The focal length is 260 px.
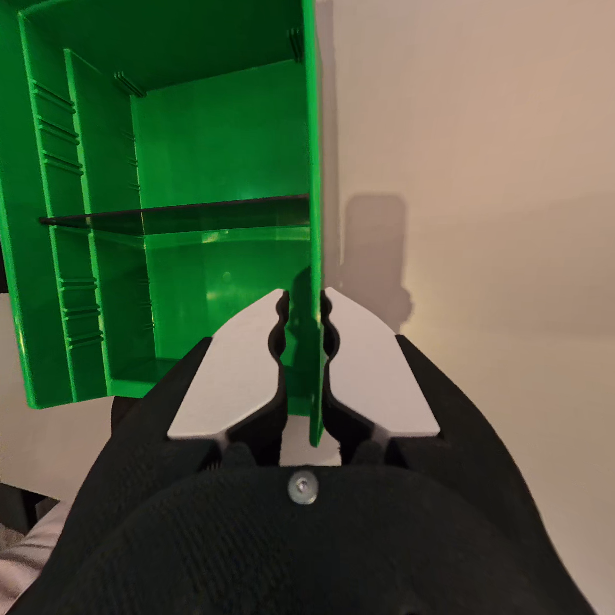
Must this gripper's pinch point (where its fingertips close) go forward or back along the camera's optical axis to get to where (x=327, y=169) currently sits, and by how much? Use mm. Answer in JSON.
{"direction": "forward", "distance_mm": 70}

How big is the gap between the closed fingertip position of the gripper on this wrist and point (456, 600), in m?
0.121

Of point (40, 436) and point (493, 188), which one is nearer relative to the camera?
point (493, 188)

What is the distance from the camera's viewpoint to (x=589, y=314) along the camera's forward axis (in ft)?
0.611

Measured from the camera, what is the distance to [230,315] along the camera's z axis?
25.0cm

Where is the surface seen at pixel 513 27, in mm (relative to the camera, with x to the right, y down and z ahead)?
(141, -192, 176)

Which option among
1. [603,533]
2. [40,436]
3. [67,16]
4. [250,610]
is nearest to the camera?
[250,610]

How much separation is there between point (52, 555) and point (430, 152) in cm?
26.1

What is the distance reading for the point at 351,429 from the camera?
0.069 metres

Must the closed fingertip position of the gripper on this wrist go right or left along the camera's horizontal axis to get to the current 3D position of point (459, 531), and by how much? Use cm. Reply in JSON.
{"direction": "right", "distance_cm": 2.8}

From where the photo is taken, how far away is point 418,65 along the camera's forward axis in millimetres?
192

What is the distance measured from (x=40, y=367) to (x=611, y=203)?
419 millimetres

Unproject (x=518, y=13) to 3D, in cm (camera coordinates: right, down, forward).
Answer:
(14.3, -19.9, 17.5)

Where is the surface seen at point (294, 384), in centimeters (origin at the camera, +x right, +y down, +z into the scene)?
(-1.1, 6.5, 21.7)

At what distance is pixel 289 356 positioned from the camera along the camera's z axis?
24.2cm

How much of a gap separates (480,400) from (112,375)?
1.048ft

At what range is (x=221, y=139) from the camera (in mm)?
231

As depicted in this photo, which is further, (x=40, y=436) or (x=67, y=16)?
(x=40, y=436)

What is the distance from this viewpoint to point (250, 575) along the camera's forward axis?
4.0 cm

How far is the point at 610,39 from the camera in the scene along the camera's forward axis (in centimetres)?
16.6

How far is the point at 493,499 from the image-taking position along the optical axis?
2.04 inches

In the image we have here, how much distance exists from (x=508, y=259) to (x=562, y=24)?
6.07 inches

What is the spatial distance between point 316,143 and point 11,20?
23.3cm

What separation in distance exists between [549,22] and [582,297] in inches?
7.34

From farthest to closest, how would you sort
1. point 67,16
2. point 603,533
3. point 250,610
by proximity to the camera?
point 603,533
point 67,16
point 250,610

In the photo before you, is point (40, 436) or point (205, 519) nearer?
point (205, 519)

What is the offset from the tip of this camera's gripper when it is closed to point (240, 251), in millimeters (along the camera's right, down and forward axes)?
(-61, -45, 94)
